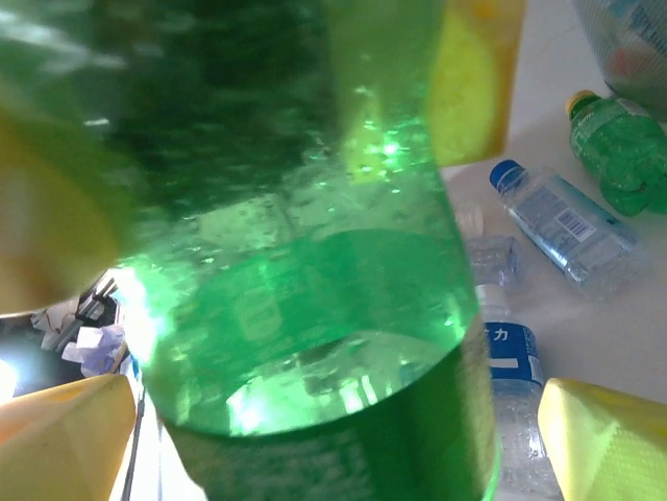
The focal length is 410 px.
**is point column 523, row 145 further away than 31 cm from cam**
yes

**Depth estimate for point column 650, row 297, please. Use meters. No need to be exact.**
0.32 m

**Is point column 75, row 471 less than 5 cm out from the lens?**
no

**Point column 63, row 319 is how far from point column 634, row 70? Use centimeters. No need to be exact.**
140 cm

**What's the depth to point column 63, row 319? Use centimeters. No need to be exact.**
120 cm

